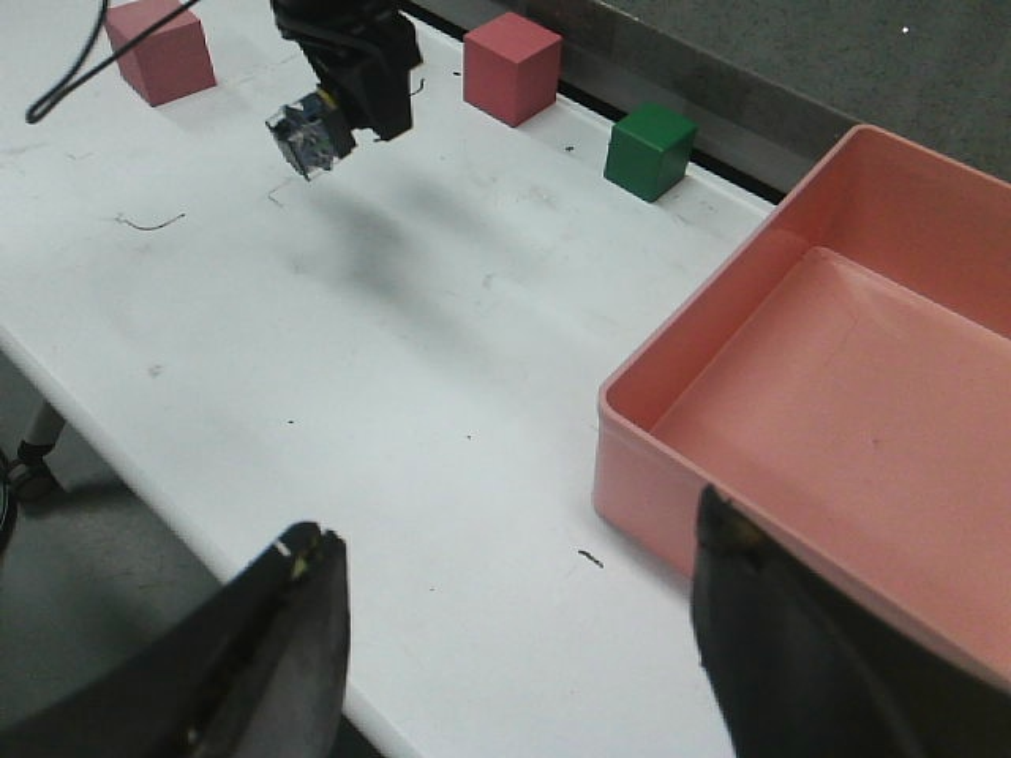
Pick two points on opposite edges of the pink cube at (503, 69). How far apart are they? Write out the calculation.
Real size ≈ 8.1 cm
Edges: (465, 69), (559, 69)
Size in pixels = 559 - 465 = 94 px
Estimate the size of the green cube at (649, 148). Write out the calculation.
Real size ≈ 6.8 cm
Edges: (629, 189), (669, 109)
Size in pixels = √((669 - 629)² + (189 - 109)²) = 89 px
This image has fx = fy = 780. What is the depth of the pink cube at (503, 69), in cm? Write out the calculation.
Distance = focal length × real size / size in pixels = 780 × 8.1 / 94 = 67.2 cm
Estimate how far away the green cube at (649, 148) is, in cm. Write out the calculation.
Distance = focal length × real size / size in pixels = 780 × 6.8 / 89 = 59.6 cm
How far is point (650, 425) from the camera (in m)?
0.47
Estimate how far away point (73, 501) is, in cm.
123.8
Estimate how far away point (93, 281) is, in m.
0.53
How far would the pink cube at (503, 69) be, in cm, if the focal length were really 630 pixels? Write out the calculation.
Distance = focal length × real size / size in pixels = 630 × 8.1 / 94 = 54.3 cm
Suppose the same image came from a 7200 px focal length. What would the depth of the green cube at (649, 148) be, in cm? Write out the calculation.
Distance = focal length × real size / size in pixels = 7200 × 6.8 / 89 = 550.1 cm
